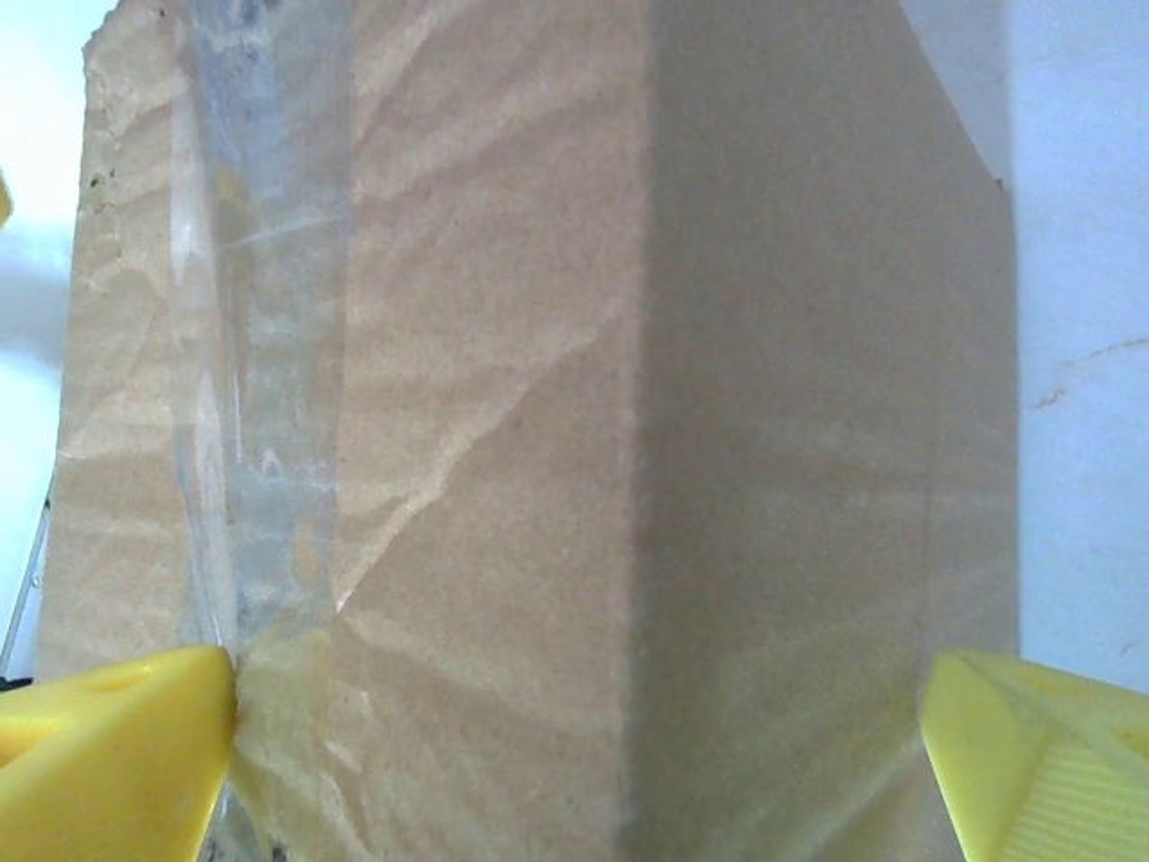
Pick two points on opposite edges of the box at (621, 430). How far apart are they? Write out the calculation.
Physical size ~ 19.7 cm
Edge pixels: (63, 430), (1015, 430)
Apparent size = 1015 - 63 = 952 px
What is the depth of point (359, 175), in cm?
8.0
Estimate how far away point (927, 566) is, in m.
0.113
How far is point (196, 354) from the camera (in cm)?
10.0
